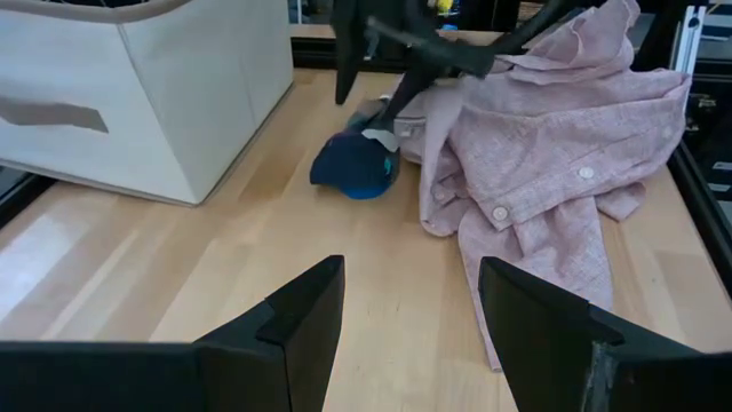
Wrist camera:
Report the depth value at the spot at pixel 388,140. (in mm)
=> 401
Quick one: the spot at pixel 45,60 nearer the lens than the spot at pixel 678,227? (yes/no)
=> Yes.
How much distance lies between the spot at pixel 395,294 and the spot at pixel 548,215, point to point? (in mm)
=> 167
What is the distance between the spot at pixel 678,227 and the spot at pixel 586,156, measured point to point? (in mm)
=> 122
Guess how far the spot at pixel 548,215 is from the lens. (in mm)
=> 356
How much distance separates the camera from the spot at pixel 691,63? (in mm)
=> 449
